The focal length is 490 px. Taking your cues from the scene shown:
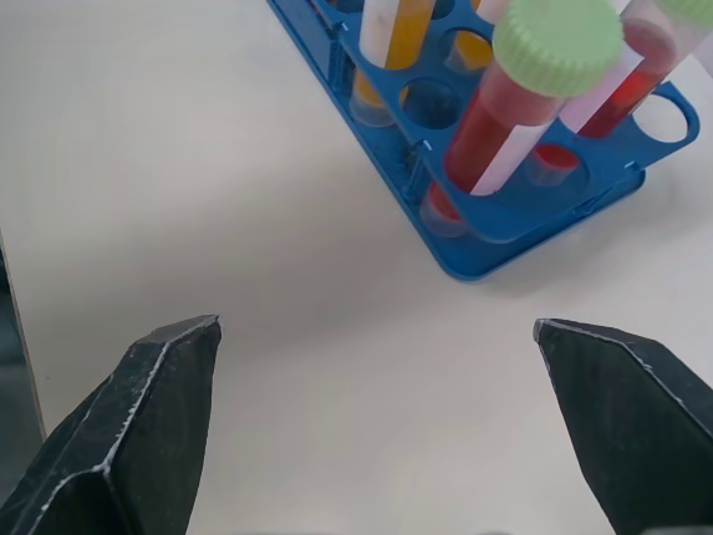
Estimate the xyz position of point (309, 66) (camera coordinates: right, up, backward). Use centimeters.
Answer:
(-2.6, 11.2, -27.4)

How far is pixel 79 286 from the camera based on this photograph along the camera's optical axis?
0.217m

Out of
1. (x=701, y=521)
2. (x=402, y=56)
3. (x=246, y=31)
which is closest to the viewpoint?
(x=701, y=521)

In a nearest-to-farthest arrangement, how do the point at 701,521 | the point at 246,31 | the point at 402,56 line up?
1. the point at 701,521
2. the point at 402,56
3. the point at 246,31

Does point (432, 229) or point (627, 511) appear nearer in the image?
point (627, 511)

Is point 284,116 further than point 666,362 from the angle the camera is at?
Yes

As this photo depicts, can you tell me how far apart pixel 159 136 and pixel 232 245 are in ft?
0.232

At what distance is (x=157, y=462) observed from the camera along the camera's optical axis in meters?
0.065

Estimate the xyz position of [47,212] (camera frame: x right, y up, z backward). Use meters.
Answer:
(-0.146, 0.026, -0.226)

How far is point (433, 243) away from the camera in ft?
0.784

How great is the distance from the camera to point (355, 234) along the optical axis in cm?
24.4

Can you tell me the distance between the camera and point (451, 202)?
20.3 centimetres

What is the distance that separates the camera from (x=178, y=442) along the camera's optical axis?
7.3 cm

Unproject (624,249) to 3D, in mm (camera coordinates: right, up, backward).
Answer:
(139, 9, -257)

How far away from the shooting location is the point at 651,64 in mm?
179

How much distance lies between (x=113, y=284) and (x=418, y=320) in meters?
0.141

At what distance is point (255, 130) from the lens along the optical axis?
25.6cm

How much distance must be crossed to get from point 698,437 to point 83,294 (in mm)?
227

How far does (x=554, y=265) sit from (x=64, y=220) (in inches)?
9.41

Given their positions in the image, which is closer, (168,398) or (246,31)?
(168,398)

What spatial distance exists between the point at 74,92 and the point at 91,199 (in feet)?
0.206

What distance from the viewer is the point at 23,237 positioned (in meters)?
0.221

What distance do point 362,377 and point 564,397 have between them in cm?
13.2
